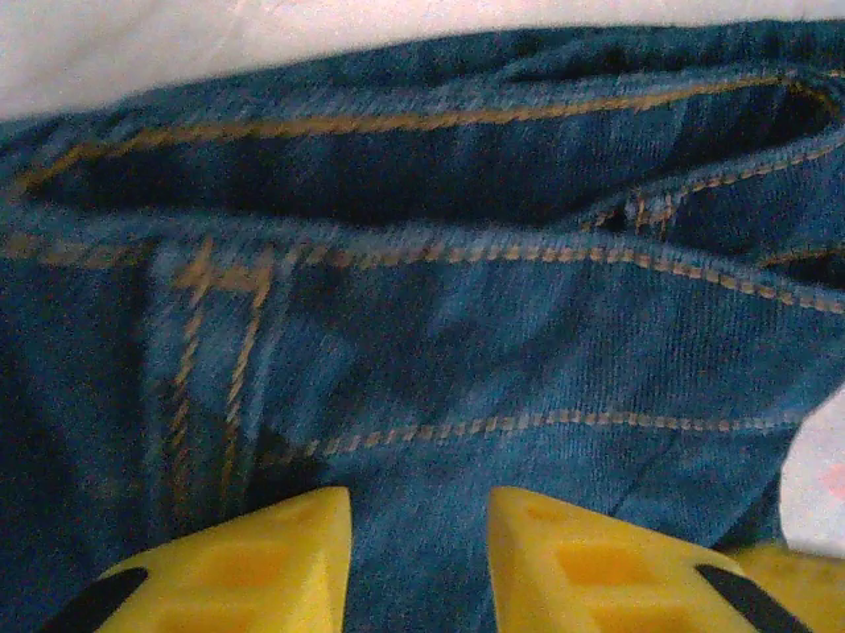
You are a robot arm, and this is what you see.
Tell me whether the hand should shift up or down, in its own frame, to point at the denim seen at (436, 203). up
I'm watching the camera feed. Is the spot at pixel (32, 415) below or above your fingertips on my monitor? above
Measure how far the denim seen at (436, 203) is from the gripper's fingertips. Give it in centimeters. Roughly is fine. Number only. 6
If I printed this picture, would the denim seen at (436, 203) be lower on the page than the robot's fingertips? no
